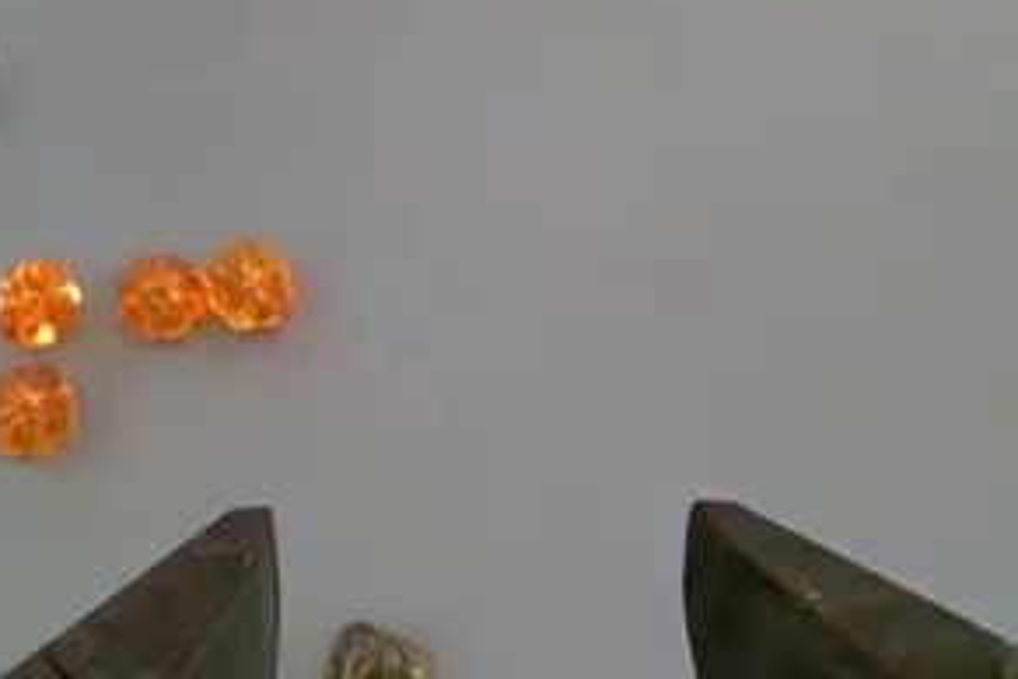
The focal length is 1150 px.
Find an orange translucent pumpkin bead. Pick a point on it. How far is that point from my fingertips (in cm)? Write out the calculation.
Where the fingertips would meet: pixel (478, 583), depth: about 10.9 cm
Orange translucent pumpkin bead: pixel (29, 397), depth: about 28.2 cm
Forward = object depth - fingertip depth = 28.2 - 10.9 = 17.3 cm
Right of the fingertips: about -9.4 cm
Down from the fingertips: about -1.6 cm
Distance = sqrt(forward^2 + right^2 + down^2) = sqrt(17.3^2 + (-9.4)^2 + (-1.6)^2) = 19.8 cm
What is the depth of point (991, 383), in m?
0.299
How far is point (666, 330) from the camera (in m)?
0.302
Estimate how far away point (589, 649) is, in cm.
27.0
